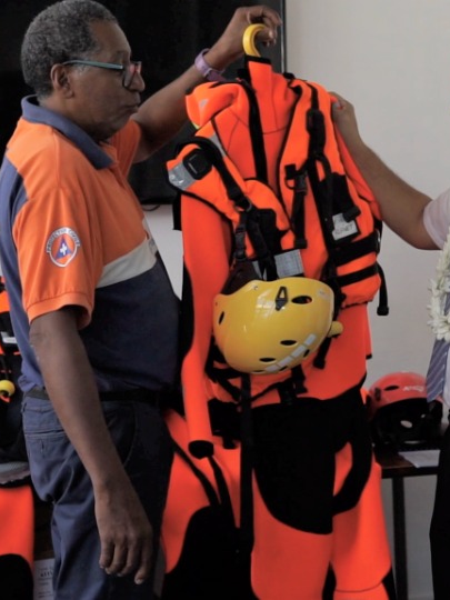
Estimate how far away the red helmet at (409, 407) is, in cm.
270.1
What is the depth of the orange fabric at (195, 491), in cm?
234.2
